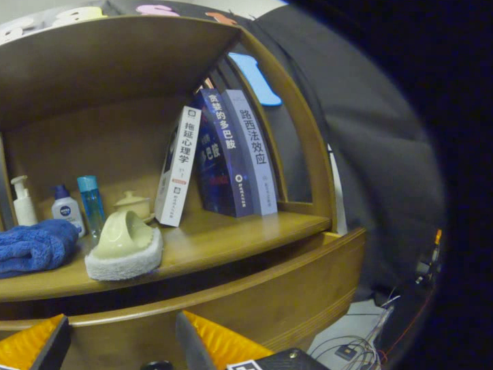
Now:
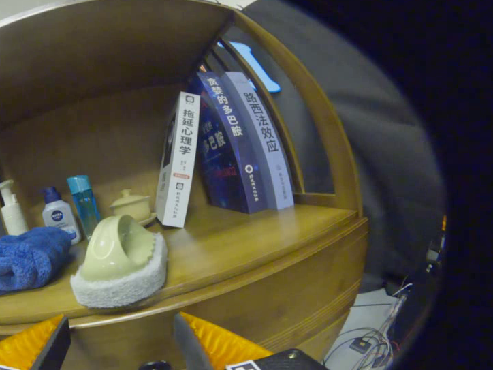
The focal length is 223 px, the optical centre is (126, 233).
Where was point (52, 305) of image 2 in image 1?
[65, 282]
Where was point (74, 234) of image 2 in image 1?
[80, 228]
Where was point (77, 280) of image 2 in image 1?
[91, 258]
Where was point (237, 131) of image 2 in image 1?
[231, 145]
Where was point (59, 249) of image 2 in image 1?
[70, 238]
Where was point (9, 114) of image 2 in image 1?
[25, 115]
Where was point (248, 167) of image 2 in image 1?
[238, 176]
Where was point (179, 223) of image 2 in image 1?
[174, 222]
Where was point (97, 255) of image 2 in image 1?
[109, 239]
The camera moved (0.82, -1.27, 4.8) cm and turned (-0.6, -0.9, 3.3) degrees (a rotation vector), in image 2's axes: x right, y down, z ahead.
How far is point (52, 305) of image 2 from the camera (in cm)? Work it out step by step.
In image 1: (65, 282)
Lens distortion: too large to triangulate
Estimated depth ≈ 17.2 cm
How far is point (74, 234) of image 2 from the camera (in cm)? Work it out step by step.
In image 1: (80, 228)
Lens distortion: small
With the camera's turn undone = (80, 228) rotated by (0.6, 0.9, -3.3) degrees = (83, 228)
Shift in x = 83 - 74 = 9 px, too small to triangulate
Estimated depth ≈ 43.3 cm
